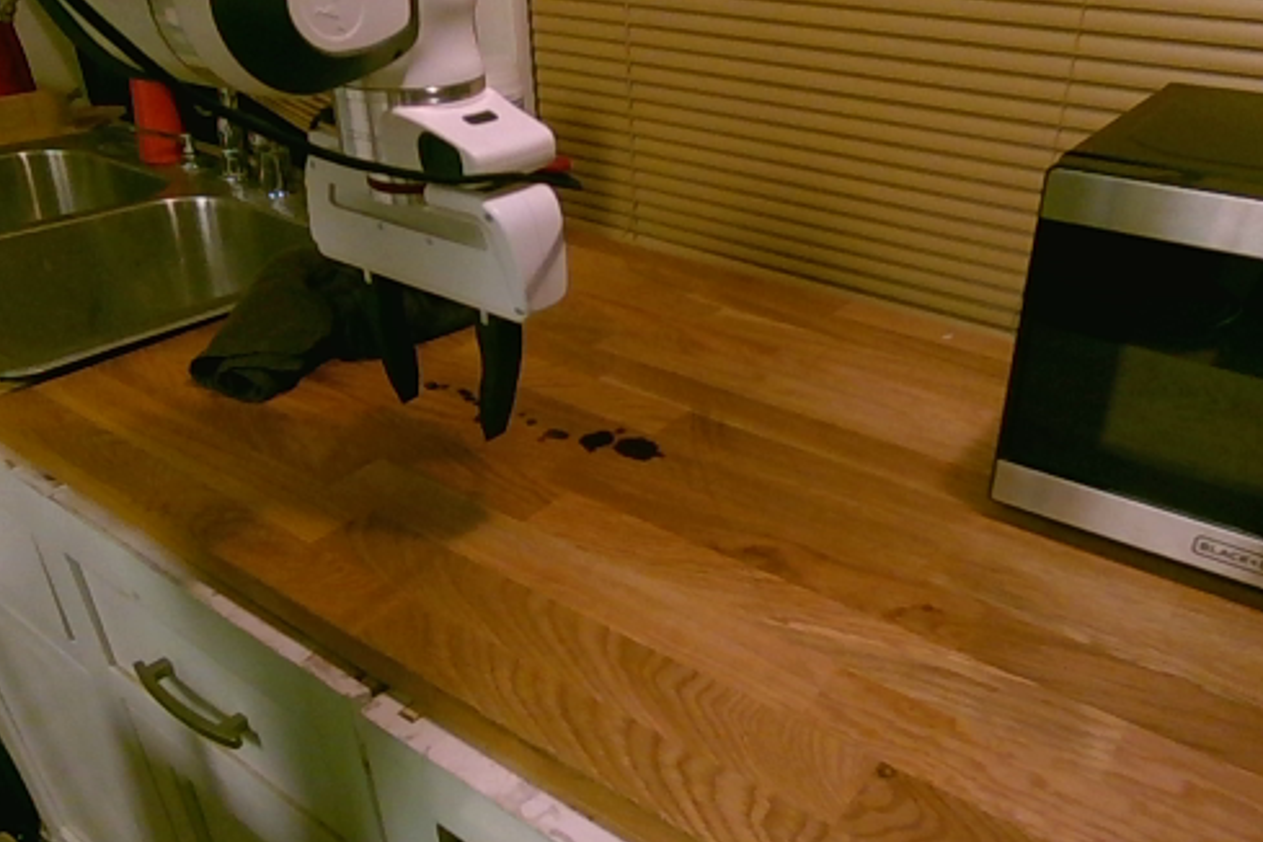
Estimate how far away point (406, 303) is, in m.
0.680
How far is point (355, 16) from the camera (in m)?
0.477
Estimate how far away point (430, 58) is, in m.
0.543
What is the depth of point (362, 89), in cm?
54.6
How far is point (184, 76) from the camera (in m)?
0.507
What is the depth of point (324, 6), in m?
0.463
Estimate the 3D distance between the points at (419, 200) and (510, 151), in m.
0.078
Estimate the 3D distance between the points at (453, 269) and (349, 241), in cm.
9.8
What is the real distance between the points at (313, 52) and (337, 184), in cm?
18.0
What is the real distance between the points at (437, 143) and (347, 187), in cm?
12.2
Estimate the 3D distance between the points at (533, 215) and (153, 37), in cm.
19.7
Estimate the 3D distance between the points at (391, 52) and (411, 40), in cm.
1.5
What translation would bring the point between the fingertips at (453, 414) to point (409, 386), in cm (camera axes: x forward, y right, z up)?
1.3, -3.3, 2.0
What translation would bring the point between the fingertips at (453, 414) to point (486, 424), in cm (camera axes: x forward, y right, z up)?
-3.7, 3.0, -0.8
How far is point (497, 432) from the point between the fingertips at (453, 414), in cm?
4.9
